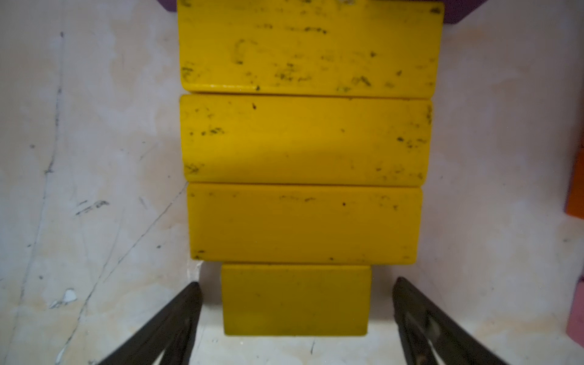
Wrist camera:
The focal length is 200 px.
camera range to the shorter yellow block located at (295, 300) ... 3 in
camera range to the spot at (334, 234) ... 3 in
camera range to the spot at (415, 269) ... 4 in
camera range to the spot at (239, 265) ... 3 in
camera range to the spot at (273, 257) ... 3 in
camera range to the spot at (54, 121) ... 4 in
